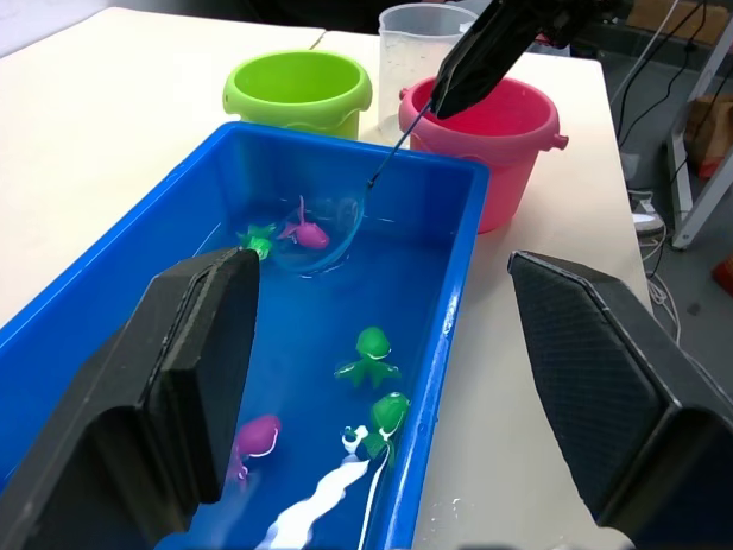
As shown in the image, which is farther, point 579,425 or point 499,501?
point 499,501

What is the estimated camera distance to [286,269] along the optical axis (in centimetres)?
32.5

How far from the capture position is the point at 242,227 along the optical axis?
0.36m

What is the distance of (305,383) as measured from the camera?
0.26m

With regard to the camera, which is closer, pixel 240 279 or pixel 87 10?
pixel 240 279

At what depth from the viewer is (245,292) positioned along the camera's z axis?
0.08 meters

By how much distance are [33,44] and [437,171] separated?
0.72 meters

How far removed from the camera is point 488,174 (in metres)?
0.29

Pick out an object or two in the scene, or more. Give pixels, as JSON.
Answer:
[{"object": "clear cup", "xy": [423, 37]}]

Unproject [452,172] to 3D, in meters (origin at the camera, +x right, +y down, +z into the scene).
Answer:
(0.054, -0.065, 0.298)

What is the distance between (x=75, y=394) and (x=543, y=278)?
0.238ft

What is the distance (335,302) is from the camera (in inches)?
11.84

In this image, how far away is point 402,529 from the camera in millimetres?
155

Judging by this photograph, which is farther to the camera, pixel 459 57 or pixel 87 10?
pixel 87 10

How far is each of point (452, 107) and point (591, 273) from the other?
241mm

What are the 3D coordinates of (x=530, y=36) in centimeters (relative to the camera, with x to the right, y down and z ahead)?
(8.9, -12.9, 25.1)

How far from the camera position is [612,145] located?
0.48 metres
